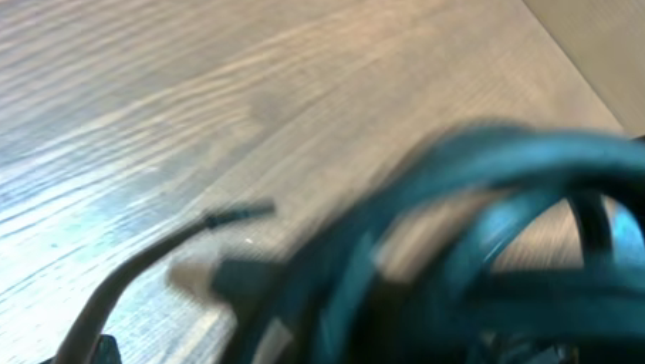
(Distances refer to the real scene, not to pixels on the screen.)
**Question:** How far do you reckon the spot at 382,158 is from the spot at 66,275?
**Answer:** 29 cm

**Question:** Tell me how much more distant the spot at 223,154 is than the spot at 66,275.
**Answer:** 8 cm

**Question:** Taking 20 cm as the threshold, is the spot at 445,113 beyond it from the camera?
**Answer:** yes

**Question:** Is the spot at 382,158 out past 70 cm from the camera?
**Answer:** no

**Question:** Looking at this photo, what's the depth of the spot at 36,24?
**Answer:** 37 cm

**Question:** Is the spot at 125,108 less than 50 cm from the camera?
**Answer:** yes

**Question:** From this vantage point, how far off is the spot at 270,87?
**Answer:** 44 cm

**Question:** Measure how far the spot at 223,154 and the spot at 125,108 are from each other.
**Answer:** 8 cm

